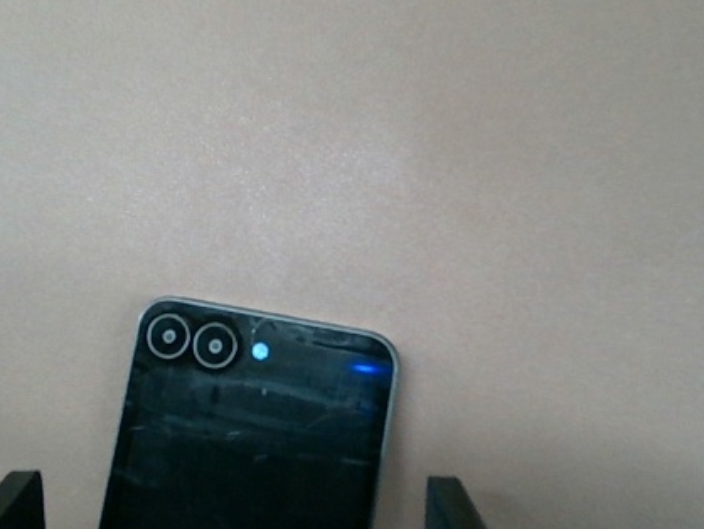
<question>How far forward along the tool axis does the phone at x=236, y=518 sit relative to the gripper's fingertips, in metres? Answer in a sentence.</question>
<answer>Counting only the direction the gripper points, the phone at x=236, y=518 is ahead of the jaw tips by 0.014 m.</answer>
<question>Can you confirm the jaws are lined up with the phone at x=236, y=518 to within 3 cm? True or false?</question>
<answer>True</answer>
